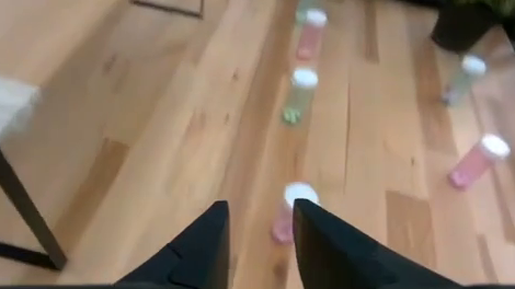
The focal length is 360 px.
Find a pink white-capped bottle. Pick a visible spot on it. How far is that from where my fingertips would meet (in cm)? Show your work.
Where the fingertips would meet: pixel (261, 216), depth: about 11.0 cm
Pink white-capped bottle: pixel (489, 151), depth: about 34.2 cm
Ahead = object depth - fingertip depth = 34.2 - 11.0 = 23.2 cm
Right of the fingertips: about 24.4 cm
Down from the fingertips: about -2.2 cm
Total distance = sqrt(ahead^2 + right^2 + down^2) = sqrt(23.2^2 + 24.4^2 + (-2.2)^2) = 33.7 cm
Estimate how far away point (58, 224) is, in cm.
30.5
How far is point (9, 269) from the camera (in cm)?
27.7
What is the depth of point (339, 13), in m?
0.60
